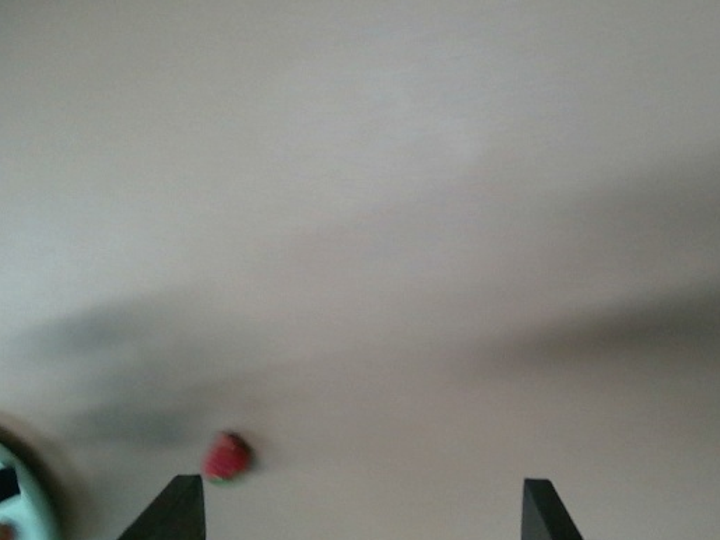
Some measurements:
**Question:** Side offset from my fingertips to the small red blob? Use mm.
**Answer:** My estimate is 119 millimeters to the left.

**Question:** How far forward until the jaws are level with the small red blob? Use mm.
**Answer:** Approximately 230 millimeters.

